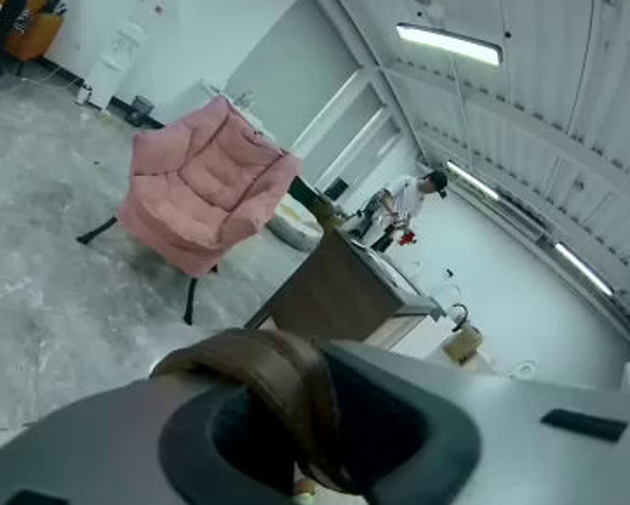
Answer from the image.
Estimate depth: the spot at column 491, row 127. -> Depth: 296.3 cm.
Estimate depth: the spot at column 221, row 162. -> Depth: 129.2 cm.
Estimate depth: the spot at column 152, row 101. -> Depth: 228.0 cm.
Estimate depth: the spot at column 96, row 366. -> Depth: 67.7 cm.
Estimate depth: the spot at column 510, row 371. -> Depth: 419.6 cm.
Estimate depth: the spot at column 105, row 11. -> Depth: 139.0 cm.
